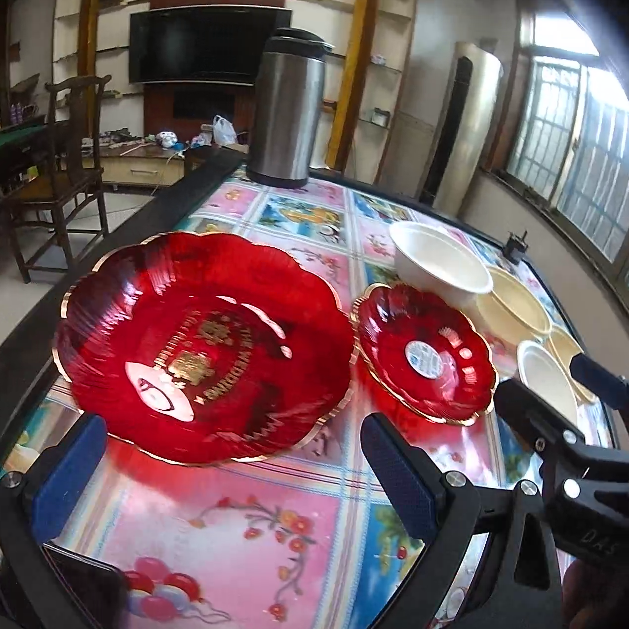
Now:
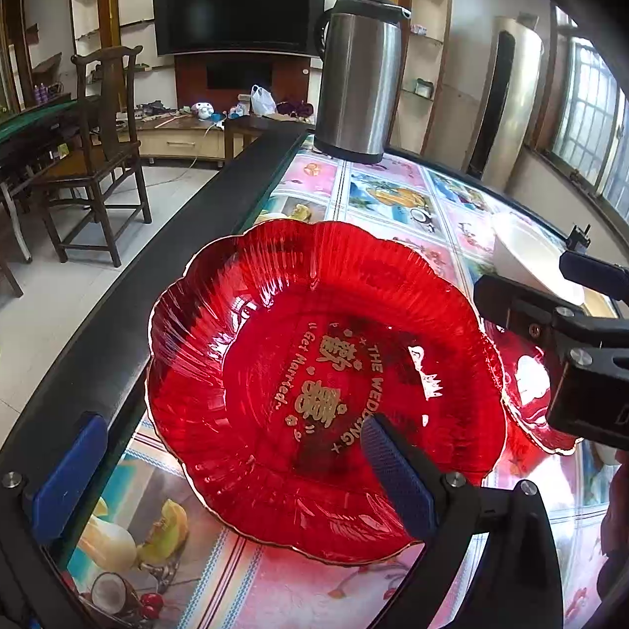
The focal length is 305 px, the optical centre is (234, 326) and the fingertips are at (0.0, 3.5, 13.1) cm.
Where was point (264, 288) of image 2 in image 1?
[158, 284]
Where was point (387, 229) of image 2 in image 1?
[287, 242]
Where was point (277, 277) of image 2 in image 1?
[170, 276]
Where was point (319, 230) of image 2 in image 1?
[208, 241]
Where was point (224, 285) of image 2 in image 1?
[125, 281]
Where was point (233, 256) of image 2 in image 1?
[134, 259]
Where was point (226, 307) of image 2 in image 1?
[123, 297]
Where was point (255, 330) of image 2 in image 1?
[147, 315]
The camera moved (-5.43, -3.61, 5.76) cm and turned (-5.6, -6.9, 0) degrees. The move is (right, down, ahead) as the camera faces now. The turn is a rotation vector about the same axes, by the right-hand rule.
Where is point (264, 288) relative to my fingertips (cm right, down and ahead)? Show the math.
Same point in image 1: (158, 284)
Lens distortion: small
Without the rotation = (158, 284) rotated by (5.6, 6.9, 0) degrees = (195, 254)
Shift in x = 195 − 264 = -69 px
Pixels from centre = 195 − 234 = -39 px
Depth = (focal length × move right − pixels from centre × move ahead) / shift = (305 × (-5.43) − (-39) × 5.76) / (-69) = (-1656.15 − (-224.64)) / (-69) = -1431.51 / (-69) = 20.7 cm
Right of the camera = (x − centre x) × depth / focal length = (264 − 234) × 20.7 / 305 = 2.0 cm
Down from the camera = (y − centre y) × depth / focal length = (288 − 326) × 20.7 / 305 = -2.6 cm
From the fingertips = (right, down, depth) − fingertips = (2.0, -2.6, 20.7) − (0.0, 3.5, 13.1) = (2.0, -6.1, 7.6) cm
Between the fingers? no
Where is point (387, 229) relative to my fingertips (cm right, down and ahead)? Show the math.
Same point in image 1: (287, 242)
Lens distortion: too large to triangulate
Estimated depth ≈ 28.4 cm
Right of the camera ≈ 16.3 cm
Down from the camera ≈ -10.3 cm
From the fingertips = (right, down, depth) − fingertips = (16.3, -10.3, 28.4) − (0.0, 3.5, 13.1) = (16.3, -13.8, 15.3) cm
Between the fingers? no
